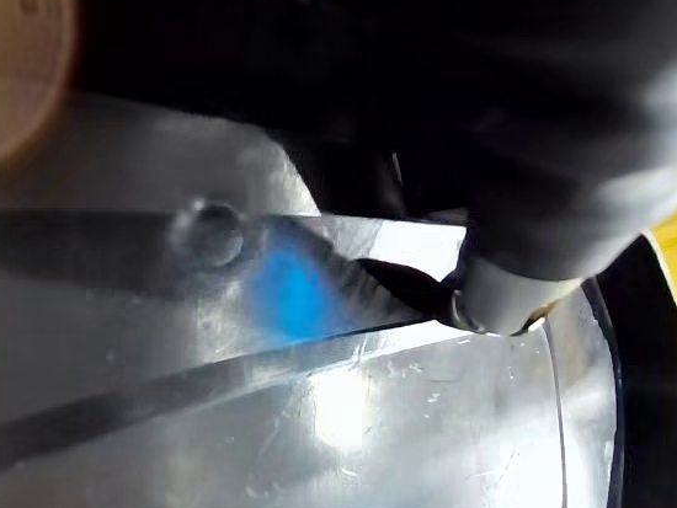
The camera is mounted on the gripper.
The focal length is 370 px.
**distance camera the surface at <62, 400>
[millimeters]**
Close to 86mm.

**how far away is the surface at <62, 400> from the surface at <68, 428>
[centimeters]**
I get 0.7cm.

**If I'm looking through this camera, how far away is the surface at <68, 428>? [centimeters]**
That's 8.6cm.

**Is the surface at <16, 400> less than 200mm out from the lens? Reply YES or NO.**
YES

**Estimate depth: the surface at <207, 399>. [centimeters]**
The depth is 10.0cm.

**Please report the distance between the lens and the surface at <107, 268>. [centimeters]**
Around 9.3cm.

